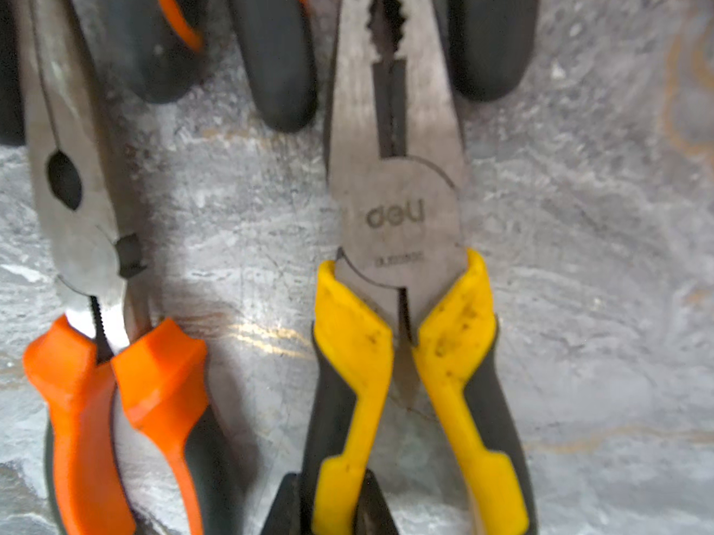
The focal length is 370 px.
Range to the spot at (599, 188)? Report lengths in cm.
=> 7.9 cm
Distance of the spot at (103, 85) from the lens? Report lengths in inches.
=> 3.2 in
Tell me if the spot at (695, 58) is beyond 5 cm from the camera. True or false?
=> true
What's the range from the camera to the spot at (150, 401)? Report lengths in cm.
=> 7.7 cm
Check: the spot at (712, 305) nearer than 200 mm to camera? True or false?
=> true
